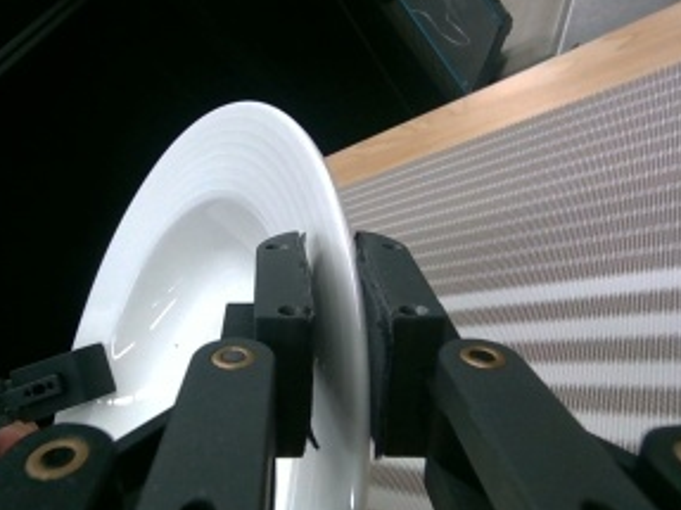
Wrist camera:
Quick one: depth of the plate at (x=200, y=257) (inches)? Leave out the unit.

7.9

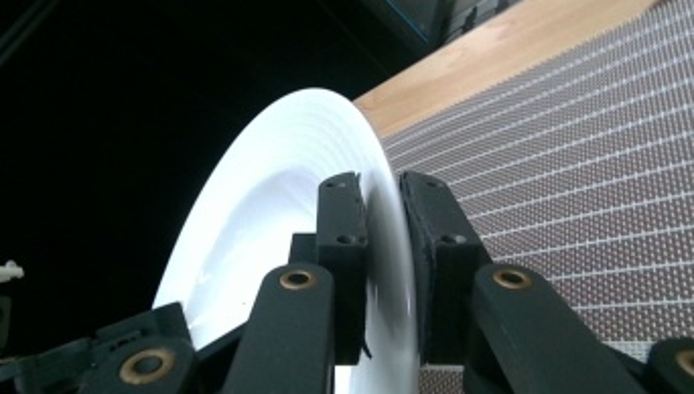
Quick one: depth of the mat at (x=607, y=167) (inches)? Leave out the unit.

7.1

